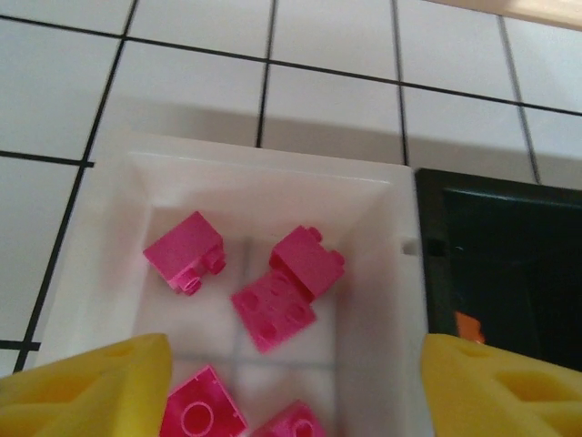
Which side of centre would the black bin at <502, 240> appear on in a copy of this photo wrongly mirrored left-to-right twice, left or right?
(a) right
(b) left
a
With y measured upward from the image's bottom edge, is the y of the pink brick at <274, 311> greater than the y of the magenta pink lego at <296, 421>?
(a) no
(b) yes
b
In an upside-down mirrored copy of this picture, flipped only top to bottom, which half holds the part of the black bin at <502, 240>: right or left?
(a) right
(b) left
a
